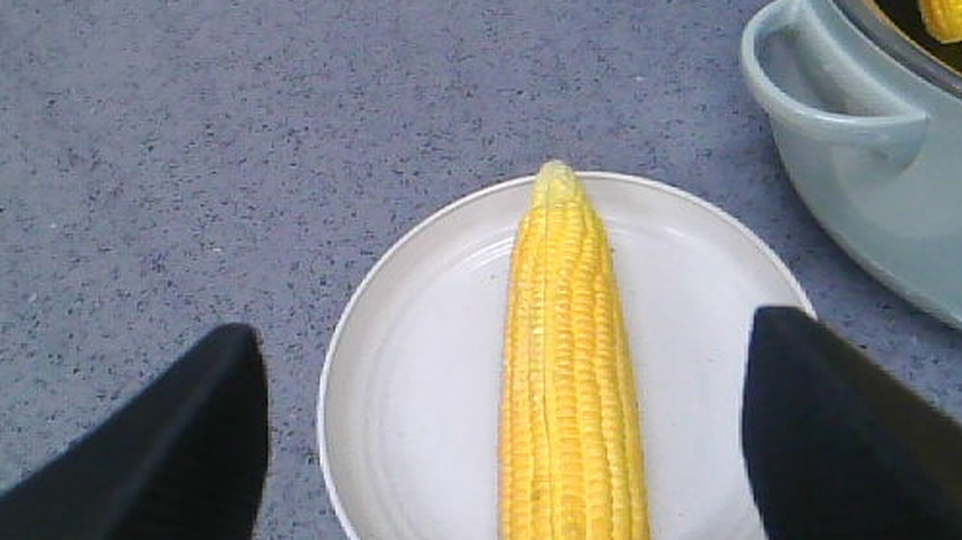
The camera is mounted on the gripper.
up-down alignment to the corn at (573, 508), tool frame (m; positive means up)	-0.155
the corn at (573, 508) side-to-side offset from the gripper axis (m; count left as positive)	-0.025
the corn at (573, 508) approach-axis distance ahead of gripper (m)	0.143
